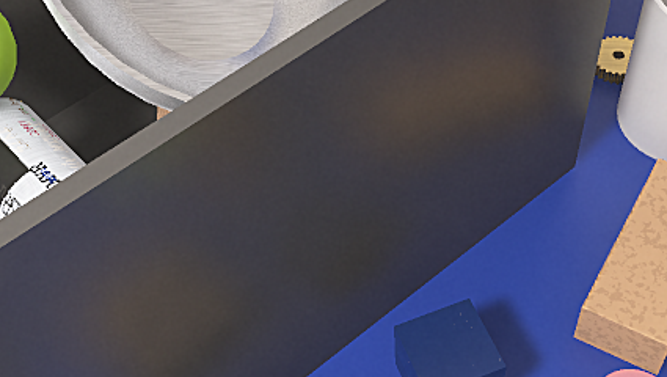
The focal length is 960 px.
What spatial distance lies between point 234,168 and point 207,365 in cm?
11.5

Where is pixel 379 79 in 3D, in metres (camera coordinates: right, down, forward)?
(0.018, -0.042, 0.375)

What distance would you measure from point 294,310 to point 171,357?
0.07m

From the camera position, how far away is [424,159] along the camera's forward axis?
44.0 cm

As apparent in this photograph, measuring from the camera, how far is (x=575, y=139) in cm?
54.4

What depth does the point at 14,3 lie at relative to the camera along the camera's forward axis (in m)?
0.55

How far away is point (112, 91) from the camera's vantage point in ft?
2.06

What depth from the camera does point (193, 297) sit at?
0.38 metres

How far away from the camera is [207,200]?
34.9cm

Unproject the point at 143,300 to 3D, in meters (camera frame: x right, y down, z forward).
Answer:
(-0.071, 0.042, 0.361)

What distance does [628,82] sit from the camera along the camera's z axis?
1.838 feet

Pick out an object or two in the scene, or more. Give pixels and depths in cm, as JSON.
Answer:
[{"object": "block", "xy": [449, 363], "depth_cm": 45.5}]

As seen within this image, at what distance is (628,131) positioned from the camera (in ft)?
1.89
